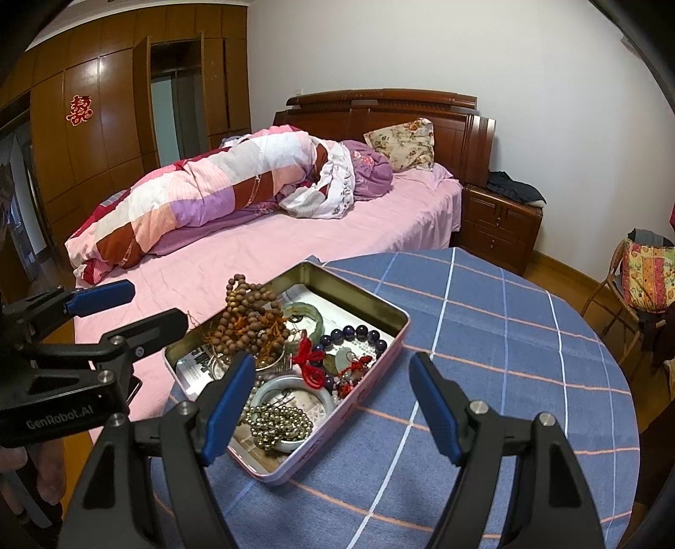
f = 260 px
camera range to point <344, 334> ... 275 millimeters
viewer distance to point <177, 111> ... 2296 millimeters
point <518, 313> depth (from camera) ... 287 millimeters
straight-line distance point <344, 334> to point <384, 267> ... 143 millimeters
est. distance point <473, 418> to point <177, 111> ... 3759 millimeters
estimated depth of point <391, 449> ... 181 millimeters
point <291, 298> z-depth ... 317 millimeters
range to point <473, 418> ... 66 millimeters
